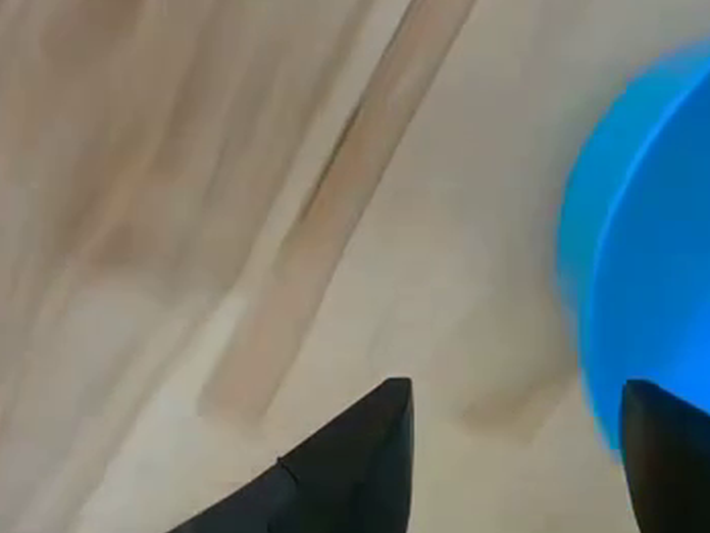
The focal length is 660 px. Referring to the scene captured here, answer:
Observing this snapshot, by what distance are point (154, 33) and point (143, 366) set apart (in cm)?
7.4

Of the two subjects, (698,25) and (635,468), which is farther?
(698,25)

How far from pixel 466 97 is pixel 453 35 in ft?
0.044

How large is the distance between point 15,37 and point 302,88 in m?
0.053

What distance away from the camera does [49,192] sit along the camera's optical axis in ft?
0.488

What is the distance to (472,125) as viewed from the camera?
0.154 metres

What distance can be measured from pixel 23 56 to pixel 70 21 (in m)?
0.011

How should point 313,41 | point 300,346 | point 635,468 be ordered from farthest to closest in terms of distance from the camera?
point 300,346 → point 313,41 → point 635,468

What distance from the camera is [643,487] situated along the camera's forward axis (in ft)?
0.289

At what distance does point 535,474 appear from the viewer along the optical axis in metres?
0.193

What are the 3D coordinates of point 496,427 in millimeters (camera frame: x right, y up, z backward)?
(41, -46, -185)

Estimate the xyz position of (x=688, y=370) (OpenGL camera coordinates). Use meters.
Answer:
(0.090, -0.028, -0.165)

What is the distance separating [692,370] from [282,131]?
0.397 ft

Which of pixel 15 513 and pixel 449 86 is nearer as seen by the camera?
pixel 449 86

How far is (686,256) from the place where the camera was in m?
0.158

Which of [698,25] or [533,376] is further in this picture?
[533,376]

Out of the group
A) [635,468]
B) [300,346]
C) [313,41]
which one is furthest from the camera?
[300,346]

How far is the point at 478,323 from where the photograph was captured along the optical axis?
0.172 metres

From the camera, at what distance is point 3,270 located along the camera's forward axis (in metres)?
0.153

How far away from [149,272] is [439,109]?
75 mm

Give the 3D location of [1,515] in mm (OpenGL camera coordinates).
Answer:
(-85, -61, -173)

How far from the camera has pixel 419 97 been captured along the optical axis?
150mm

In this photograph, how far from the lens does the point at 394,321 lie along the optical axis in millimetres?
169
